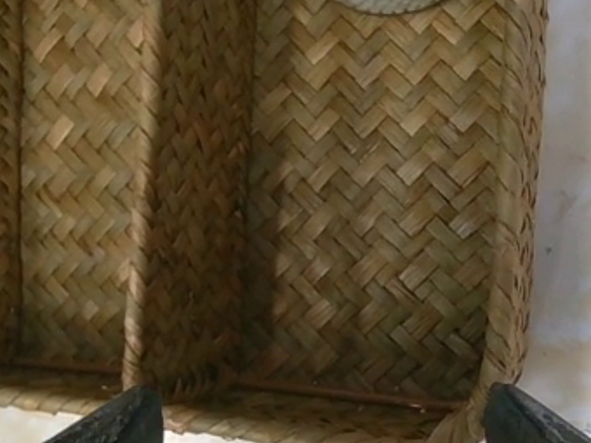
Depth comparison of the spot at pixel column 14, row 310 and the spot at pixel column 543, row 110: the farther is the spot at pixel column 14, row 310.
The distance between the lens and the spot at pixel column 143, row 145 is 17.9 centimeters.
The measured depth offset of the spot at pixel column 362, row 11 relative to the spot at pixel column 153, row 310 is 3.8 centimeters.
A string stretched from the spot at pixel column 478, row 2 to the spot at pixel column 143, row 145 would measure 10.1 centimeters.
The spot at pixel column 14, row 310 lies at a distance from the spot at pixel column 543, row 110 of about 18.1 centimeters.
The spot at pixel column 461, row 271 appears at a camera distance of 21.0 centimeters.
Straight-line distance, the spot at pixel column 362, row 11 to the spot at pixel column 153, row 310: 10.4 centimeters.
